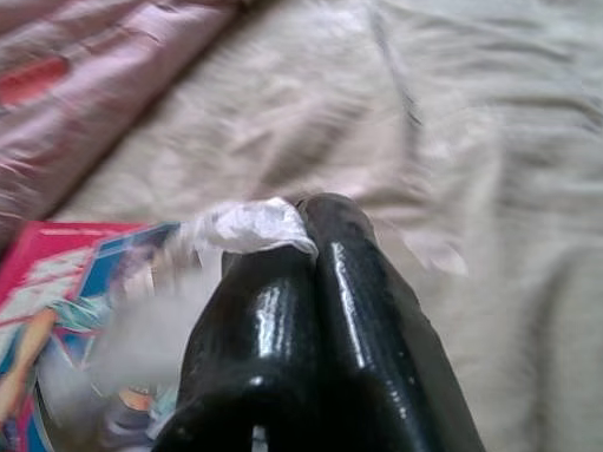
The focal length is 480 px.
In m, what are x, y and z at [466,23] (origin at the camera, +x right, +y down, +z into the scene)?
(0.141, -0.174, 0.403)

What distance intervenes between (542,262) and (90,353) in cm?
21.4

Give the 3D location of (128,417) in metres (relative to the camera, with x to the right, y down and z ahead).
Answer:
(-0.066, 0.073, 0.176)

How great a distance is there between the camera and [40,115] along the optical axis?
0.900ft

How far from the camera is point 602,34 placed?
381 mm

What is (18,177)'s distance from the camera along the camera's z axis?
0.824 ft

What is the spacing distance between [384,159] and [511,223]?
0.266 ft

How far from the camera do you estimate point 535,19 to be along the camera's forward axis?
40.3 centimetres

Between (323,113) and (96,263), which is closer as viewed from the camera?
(96,263)

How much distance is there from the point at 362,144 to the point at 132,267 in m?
0.16

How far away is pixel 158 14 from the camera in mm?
355

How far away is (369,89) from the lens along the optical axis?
34.2cm

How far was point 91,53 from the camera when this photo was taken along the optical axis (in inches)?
13.26

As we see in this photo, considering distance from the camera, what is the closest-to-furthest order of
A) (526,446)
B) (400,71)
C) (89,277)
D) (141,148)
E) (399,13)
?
(526,446) < (89,277) < (141,148) < (400,71) < (399,13)

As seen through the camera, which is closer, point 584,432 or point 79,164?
point 584,432

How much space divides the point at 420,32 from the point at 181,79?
204 mm

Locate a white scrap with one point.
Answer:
(244, 224)

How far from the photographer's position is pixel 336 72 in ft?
1.18
